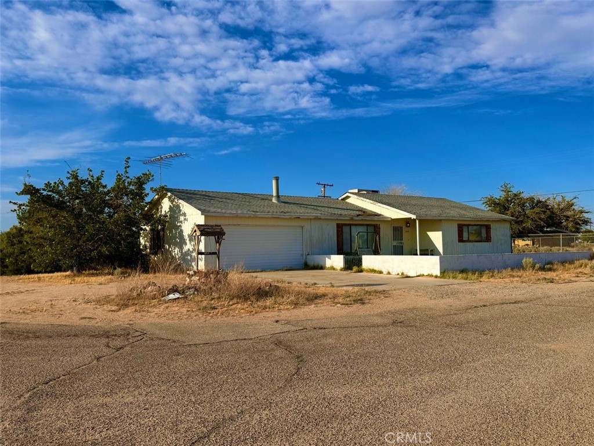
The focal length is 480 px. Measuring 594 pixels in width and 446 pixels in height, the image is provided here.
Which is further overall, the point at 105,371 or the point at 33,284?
the point at 33,284

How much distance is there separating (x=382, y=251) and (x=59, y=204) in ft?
52.3

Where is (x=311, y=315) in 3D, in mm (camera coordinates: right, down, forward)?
(276, 1800, 9375)

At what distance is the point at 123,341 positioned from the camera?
281 inches

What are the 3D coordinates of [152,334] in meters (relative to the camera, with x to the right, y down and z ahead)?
(-2.28, 1.76, 7.59)

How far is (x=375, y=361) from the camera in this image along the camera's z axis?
5.84 m

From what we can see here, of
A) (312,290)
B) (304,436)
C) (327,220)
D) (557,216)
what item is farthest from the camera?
(557,216)

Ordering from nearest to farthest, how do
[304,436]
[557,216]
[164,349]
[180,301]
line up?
[304,436]
[164,349]
[180,301]
[557,216]

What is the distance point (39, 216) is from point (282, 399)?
2080 centimetres

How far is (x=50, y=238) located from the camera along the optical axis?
21.1 metres

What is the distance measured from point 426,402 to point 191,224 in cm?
1783

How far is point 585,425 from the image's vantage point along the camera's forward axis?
12.7 feet

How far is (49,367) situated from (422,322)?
230 inches

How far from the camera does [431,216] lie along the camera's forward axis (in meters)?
24.7

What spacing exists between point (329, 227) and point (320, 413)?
66.6 ft

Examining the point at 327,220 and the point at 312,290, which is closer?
the point at 312,290

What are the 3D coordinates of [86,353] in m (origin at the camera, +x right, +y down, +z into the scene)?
(-2.77, 1.72, 6.34)

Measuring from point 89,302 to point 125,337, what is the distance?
4.34 metres

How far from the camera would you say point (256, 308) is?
33.2ft

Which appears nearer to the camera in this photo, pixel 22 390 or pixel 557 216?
pixel 22 390

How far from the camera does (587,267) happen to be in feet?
67.3

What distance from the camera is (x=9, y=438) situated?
12.3ft

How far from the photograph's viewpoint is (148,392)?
187 inches
